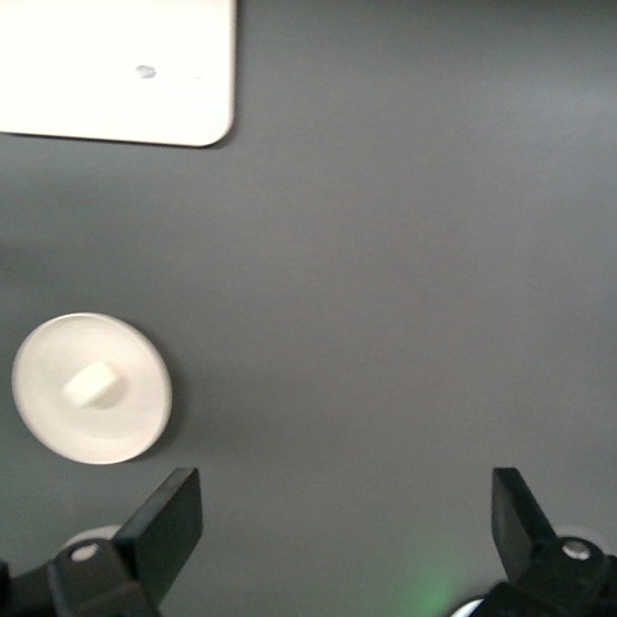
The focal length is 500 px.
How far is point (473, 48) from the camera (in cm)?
54.8
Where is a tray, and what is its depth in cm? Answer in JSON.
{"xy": [102, 63], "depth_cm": 57.0}
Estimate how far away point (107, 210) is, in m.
0.603
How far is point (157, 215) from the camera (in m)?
0.601
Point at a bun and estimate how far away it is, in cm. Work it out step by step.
Pixel: (90, 383)
Edge pixels: (82, 371), (102, 400)
Apparent size = √((102 - 82)² + (400 - 371)²) = 35 px
Real size ≈ 4.4 cm
Depth = focal length × real size / apparent size = 500 × 4.4 / 35 = 62.9 cm
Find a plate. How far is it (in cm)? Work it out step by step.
Pixel: (134, 419)
Edge pixels: (12, 388), (171, 388)
Apparent size = 171 - 12 = 159 px
Real size ≈ 20.6 cm
Depth = focal length × real size / apparent size = 500 × 20.6 / 159 = 64.8 cm
